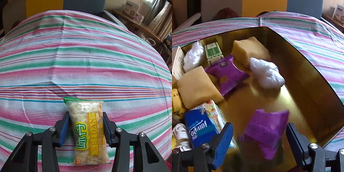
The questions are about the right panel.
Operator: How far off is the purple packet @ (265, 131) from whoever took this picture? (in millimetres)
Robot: The depth is 120 millimetres.
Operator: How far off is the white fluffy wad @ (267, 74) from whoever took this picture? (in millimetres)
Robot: The depth is 166 millimetres.
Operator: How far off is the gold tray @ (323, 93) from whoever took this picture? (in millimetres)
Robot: The depth is 149 millimetres.
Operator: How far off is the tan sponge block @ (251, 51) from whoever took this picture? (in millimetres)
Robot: The depth is 195 millimetres.
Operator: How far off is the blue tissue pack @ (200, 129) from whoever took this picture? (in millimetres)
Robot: The depth is 118 millimetres.
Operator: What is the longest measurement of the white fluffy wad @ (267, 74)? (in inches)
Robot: It's about 2.3 inches long.
